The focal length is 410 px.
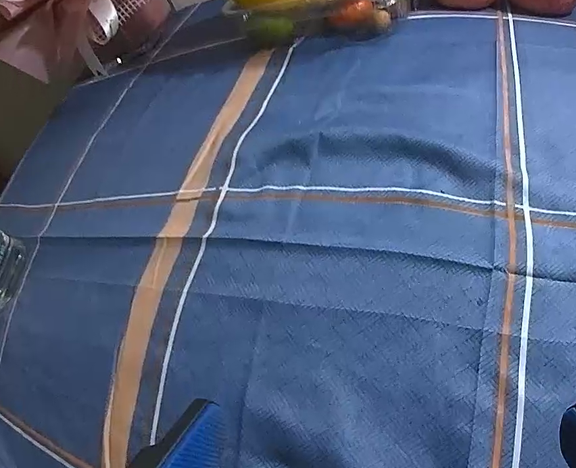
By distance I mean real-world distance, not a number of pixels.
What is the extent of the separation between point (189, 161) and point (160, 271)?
0.100m

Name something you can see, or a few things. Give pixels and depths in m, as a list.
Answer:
- tablecloth (383,249): 0.219 m

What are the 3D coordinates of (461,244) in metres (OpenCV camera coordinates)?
(0.093, 0.004, 0.203)

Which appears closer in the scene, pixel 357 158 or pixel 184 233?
pixel 357 158

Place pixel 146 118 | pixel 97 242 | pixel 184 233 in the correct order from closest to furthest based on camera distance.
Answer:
pixel 184 233 → pixel 97 242 → pixel 146 118

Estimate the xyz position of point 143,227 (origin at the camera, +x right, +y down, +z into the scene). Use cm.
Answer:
(-11.5, -0.8, 30.6)

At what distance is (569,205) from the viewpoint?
0.190 m

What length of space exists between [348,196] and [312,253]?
4.3 cm

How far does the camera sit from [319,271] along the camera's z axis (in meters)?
0.226

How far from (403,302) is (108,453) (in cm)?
21.1

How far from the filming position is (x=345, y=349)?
197mm

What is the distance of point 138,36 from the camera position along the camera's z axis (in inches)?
20.25

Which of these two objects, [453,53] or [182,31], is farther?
[182,31]

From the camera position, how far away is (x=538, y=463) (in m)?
0.132

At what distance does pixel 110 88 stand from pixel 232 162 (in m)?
0.327

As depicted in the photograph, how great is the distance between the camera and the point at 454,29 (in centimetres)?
30.9

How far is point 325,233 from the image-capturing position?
9.38 inches

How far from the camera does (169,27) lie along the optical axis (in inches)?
21.50
